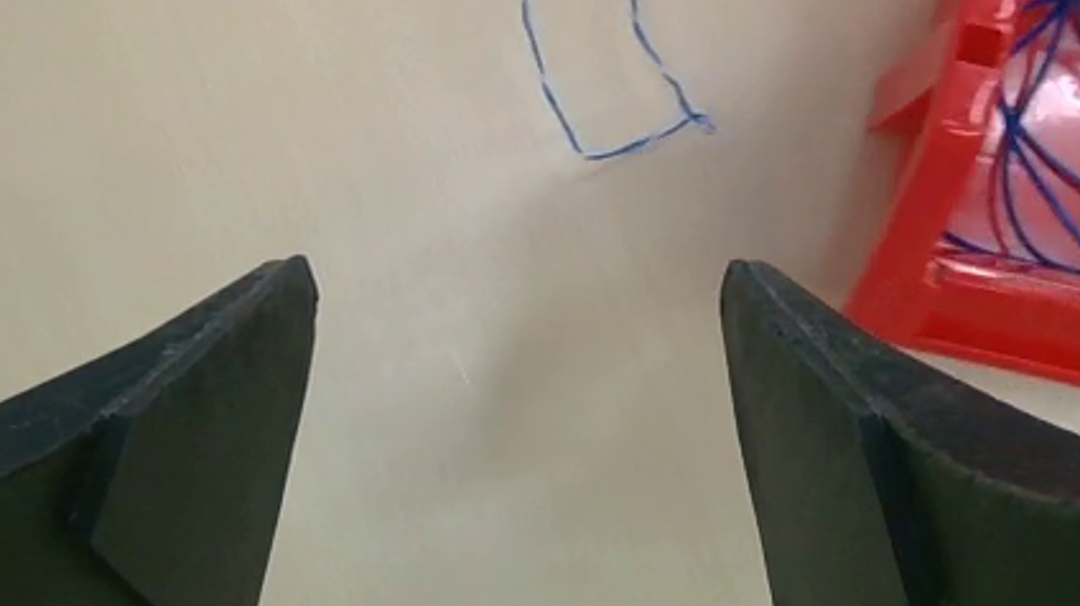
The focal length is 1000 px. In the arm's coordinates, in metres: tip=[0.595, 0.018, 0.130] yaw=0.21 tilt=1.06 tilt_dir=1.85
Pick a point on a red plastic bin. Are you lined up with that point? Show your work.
Red plastic bin: at (1002, 327)
Spot straight below the gripper: (577, 300)
Error right in the picture ≈ 0.091 m
Error up in the picture ≈ -0.007 m
Picture right, in the arm's axes = (cos(yaw), sin(yaw)) = (cos(0.21), sin(0.21)) = (0.978, 0.208)
Picture up, in the arm's axes = (-sin(yaw), cos(yaw)) = (-0.208, 0.978)
Move = error right × picture right + error up × picture up = 0.091 × (0.978, 0.208) + (-0.007) × (-0.208, 0.978) = (0.090, 0.012) m
Target = tip + move = (0.595, 0.018) + (0.090, 0.012) = (0.685, 0.030) m
Distance to move = √(0.090² + 0.012²) = 0.091 m
Lined up (within 0.02 m)? 0.091 ≥ 0.02, so no
